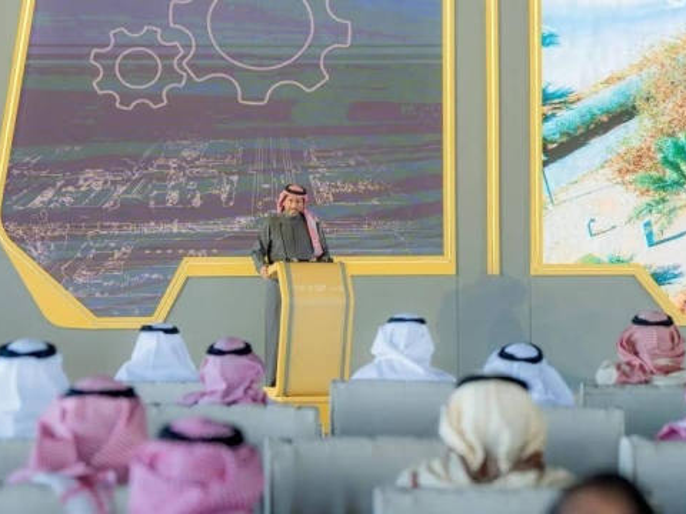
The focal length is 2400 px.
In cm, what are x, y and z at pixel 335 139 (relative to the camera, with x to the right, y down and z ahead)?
(-5, -81, 1641)

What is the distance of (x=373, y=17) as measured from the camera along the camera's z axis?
53.9 feet

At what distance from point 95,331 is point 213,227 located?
1.07 m

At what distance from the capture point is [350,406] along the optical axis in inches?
310

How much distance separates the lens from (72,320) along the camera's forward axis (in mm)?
16140

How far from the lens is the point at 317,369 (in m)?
13.0

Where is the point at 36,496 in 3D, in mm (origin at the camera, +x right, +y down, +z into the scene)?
(-541, 422, 4229)

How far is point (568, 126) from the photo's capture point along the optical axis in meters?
16.6

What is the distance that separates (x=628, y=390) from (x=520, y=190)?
340 inches

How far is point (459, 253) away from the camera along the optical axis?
16.5 metres

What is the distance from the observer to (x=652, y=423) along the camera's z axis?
26.2 feet

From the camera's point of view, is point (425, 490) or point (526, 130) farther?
point (526, 130)

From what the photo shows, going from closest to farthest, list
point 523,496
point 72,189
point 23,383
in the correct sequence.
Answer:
point 523,496 → point 23,383 → point 72,189

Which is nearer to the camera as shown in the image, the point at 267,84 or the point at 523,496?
the point at 523,496

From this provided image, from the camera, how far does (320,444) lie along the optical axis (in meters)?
5.36

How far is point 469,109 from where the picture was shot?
16.5 meters

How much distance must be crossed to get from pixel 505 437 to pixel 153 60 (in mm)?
12008

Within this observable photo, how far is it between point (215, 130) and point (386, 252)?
4.71 ft

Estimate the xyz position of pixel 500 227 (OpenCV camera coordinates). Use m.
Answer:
(1.09, -0.20, 16.57)

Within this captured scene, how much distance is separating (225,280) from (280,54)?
1.59m

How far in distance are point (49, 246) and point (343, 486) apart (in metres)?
10.9

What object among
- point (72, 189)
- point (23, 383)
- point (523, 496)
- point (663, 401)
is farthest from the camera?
point (72, 189)

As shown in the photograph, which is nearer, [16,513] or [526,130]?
[16,513]
